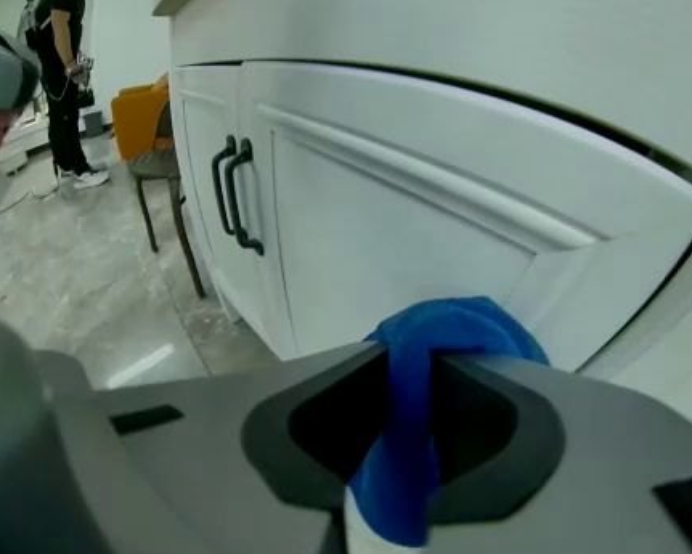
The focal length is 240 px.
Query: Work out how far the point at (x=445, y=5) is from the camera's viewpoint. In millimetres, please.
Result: 47 millimetres, roughly.
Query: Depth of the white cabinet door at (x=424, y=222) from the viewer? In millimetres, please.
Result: The white cabinet door at (x=424, y=222) sits about 109 millimetres away.
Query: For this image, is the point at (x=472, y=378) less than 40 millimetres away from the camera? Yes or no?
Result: No.
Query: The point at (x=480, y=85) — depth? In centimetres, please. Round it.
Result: It's roughly 6 centimetres from the lens.
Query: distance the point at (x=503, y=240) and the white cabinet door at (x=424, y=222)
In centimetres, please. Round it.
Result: 4 centimetres
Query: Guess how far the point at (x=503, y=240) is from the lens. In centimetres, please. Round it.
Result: The depth is 8 centimetres.
